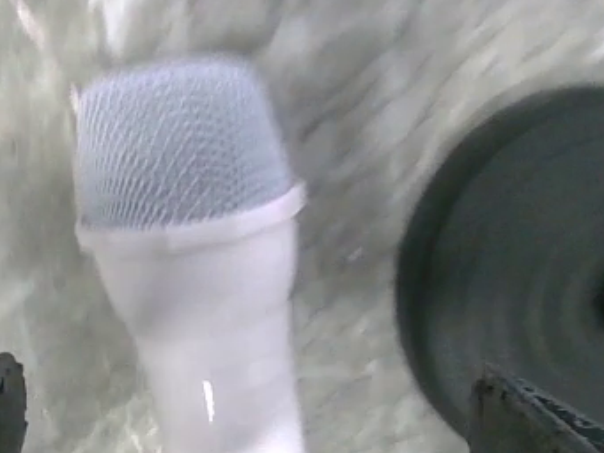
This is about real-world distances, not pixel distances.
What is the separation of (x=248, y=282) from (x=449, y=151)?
7.6 cm

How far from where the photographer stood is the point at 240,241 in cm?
15.5

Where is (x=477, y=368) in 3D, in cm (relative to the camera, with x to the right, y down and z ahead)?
(4.8, 4.0, 21.1)

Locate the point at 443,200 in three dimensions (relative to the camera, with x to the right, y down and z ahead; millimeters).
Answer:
(38, -7, 207)

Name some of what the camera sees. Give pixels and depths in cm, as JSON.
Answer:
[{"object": "white microphone", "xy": [211, 351], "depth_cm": 16.5}]

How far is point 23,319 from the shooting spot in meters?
0.190

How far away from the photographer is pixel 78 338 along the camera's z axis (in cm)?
19.4

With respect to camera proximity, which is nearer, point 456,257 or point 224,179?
point 224,179

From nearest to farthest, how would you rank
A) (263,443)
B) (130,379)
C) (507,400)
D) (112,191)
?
(507,400), (112,191), (263,443), (130,379)

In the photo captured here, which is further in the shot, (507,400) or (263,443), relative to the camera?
(263,443)

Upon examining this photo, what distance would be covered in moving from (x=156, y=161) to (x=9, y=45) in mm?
61

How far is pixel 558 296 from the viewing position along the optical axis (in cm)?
21.0

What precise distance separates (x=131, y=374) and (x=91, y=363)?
0.011 meters

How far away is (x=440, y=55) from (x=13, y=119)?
0.357 ft

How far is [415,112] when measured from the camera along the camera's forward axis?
0.205 meters

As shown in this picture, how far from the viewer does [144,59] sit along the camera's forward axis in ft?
0.617

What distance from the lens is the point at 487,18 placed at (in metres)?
0.206

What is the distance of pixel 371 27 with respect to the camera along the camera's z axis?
19.9cm
